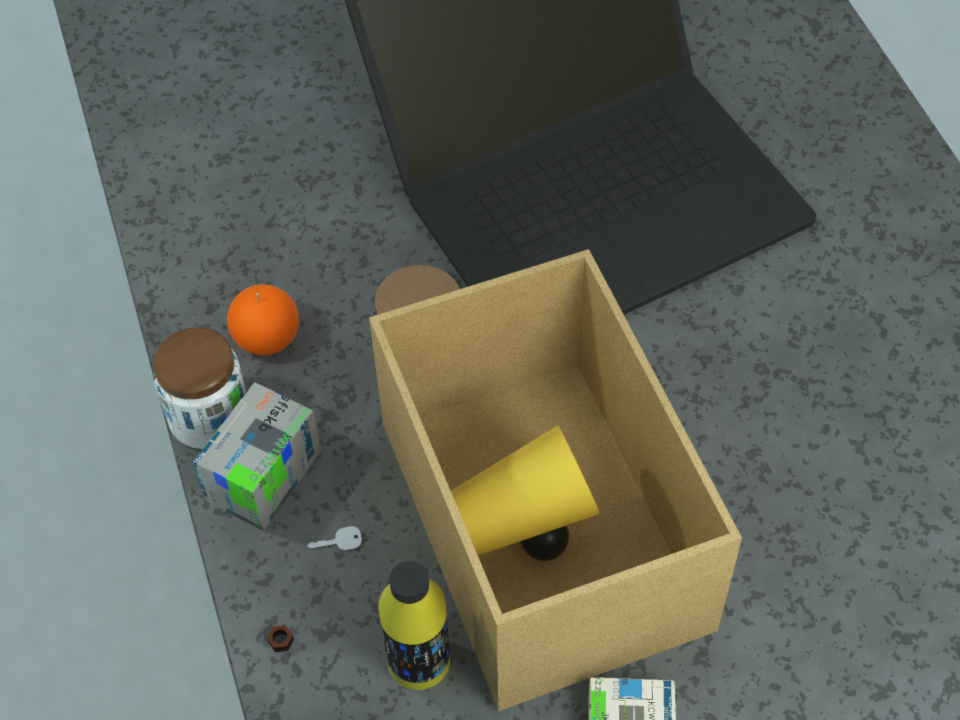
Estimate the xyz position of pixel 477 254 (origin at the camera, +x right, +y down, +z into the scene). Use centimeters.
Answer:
(-0.2, -10.5, 154.1)

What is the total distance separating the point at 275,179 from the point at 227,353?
30.3 cm

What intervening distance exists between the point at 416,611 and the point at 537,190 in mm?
546

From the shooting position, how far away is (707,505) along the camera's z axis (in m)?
1.218

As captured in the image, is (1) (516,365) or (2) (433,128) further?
(2) (433,128)

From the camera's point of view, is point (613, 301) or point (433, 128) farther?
point (433, 128)

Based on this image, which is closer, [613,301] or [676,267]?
[613,301]

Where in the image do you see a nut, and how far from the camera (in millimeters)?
(277, 632), 1323 millimeters

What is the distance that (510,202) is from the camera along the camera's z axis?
5.172 ft

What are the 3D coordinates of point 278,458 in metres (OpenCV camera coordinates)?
(-0.175, 0.085, 1.346)

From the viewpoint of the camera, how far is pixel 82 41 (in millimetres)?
1735

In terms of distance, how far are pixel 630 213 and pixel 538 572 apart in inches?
16.06

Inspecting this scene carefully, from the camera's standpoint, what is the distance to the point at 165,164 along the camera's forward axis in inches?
64.19

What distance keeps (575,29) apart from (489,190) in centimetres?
19.0

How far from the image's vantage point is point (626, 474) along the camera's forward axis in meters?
1.407

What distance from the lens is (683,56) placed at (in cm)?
166.3

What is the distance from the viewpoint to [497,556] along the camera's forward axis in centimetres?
136.3

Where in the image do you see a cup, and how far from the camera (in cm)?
(525,495), 127.6 cm

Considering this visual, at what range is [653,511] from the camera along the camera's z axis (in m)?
1.376
